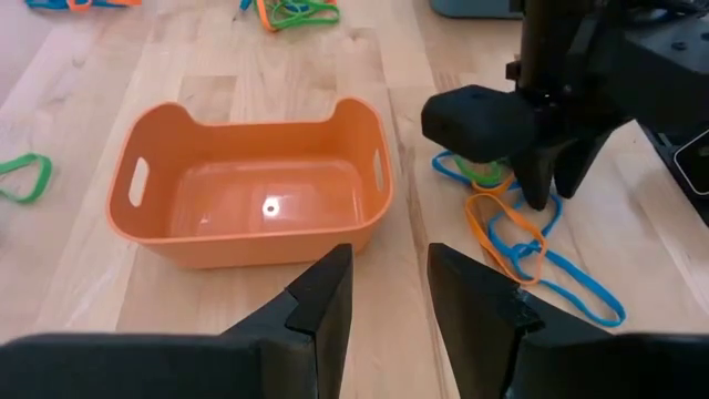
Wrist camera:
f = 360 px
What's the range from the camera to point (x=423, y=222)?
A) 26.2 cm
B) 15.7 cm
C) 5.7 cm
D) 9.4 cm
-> A
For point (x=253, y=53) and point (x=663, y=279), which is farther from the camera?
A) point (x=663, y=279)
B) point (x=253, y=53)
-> B
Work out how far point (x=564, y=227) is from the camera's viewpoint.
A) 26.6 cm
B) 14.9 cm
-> A
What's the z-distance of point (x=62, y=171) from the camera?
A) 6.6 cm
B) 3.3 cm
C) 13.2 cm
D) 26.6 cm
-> D
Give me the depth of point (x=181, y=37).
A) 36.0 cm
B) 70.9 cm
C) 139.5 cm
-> A
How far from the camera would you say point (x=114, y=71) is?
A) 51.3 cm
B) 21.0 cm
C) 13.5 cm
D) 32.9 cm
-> D
